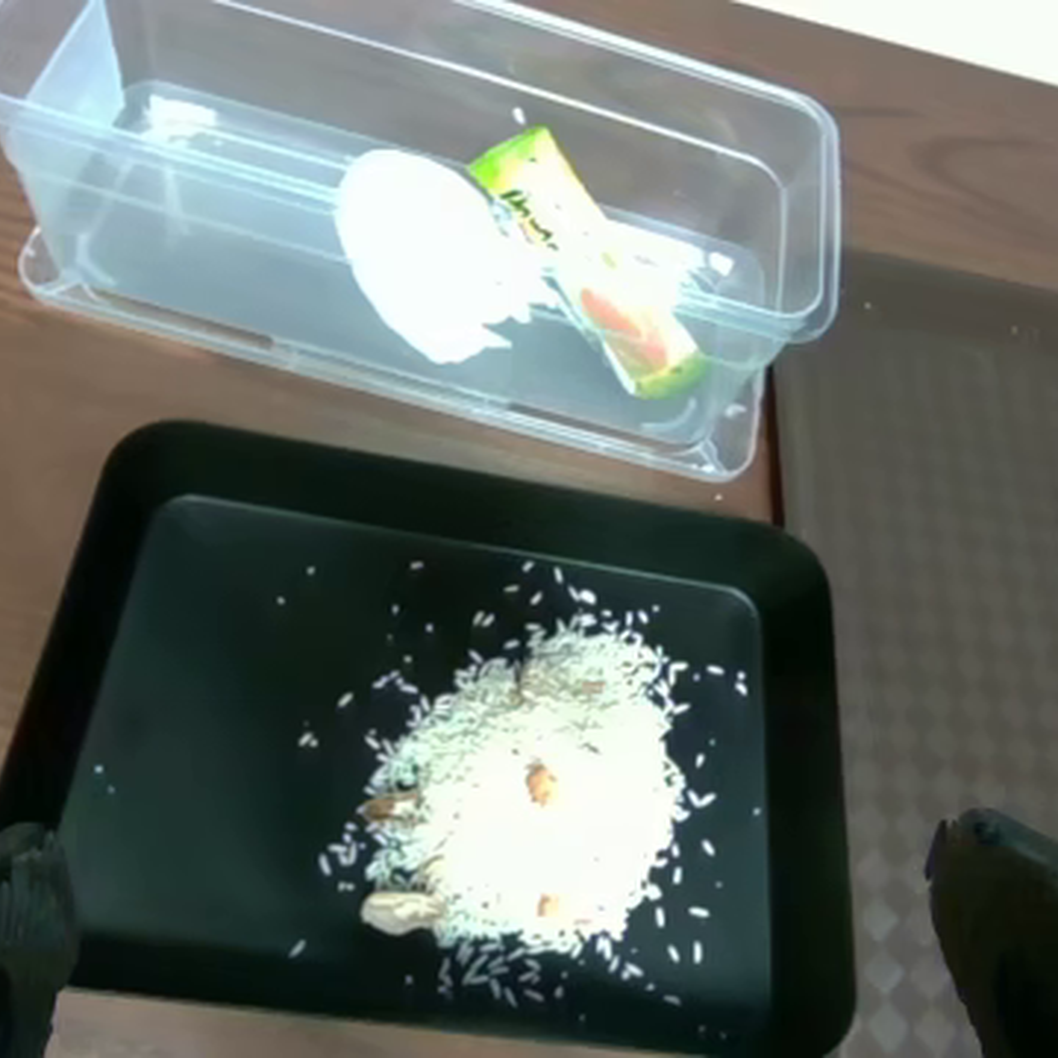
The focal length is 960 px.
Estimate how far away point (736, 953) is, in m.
0.333
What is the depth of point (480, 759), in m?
0.344
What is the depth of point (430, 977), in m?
0.312
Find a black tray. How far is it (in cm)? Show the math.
Pixel: (189, 671)
Edges: (30, 694), (839, 784)
Span in the image = √((839 - 30)² + (784 - 694)²) = 814 px
True span ≈ 27.5 cm
Depth = focal length × true span / span in the image = 960 × 27.5 / 814 = 32.4 cm
